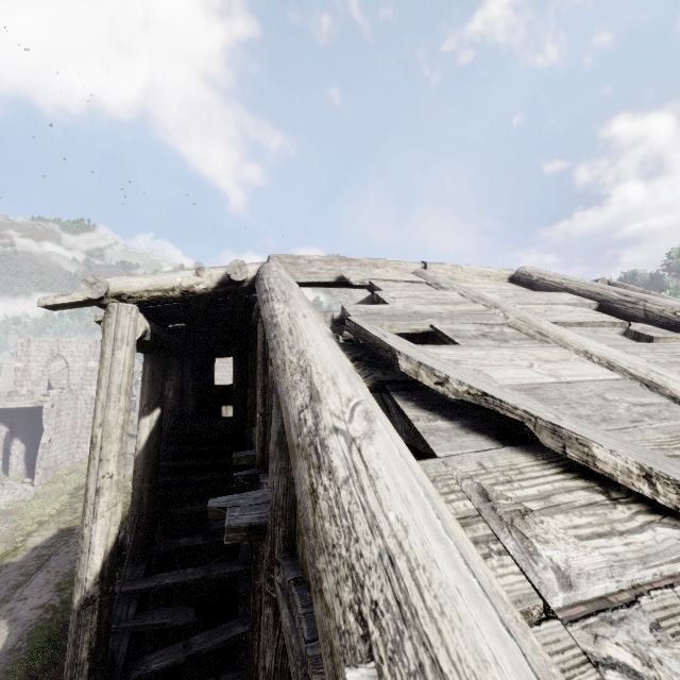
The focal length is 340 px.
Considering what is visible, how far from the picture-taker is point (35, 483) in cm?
2411

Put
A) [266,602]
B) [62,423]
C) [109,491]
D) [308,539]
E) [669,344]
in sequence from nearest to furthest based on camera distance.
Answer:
[308,539] < [266,602] < [669,344] < [109,491] < [62,423]

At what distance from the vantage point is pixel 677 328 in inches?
157

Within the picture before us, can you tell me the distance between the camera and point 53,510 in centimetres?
2066

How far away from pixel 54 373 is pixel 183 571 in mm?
44142

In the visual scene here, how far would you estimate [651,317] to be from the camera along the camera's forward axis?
13.9ft

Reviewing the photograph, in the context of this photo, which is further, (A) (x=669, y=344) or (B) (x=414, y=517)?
(A) (x=669, y=344)

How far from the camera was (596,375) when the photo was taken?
2.62 m

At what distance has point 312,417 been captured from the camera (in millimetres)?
1658

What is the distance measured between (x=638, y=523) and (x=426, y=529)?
89 centimetres

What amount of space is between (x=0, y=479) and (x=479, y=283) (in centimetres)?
3499

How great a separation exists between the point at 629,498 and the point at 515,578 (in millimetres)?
715

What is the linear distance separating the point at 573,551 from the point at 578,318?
3811mm

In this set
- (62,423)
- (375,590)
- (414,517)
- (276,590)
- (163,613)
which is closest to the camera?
(375,590)

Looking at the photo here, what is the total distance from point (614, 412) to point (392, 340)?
4.70 ft

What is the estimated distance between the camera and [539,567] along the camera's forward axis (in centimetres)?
106

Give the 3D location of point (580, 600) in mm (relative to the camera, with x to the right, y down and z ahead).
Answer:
(692, 750, 978)

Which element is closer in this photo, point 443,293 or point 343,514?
point 343,514

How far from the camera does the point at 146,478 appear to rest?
6441 mm

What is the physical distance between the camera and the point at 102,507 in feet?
14.2

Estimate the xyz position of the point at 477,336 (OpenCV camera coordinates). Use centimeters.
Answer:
(133, -4, 329)

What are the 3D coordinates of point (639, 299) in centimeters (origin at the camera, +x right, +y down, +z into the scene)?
(393, -54, 446)

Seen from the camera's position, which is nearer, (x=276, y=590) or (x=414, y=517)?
(x=414, y=517)
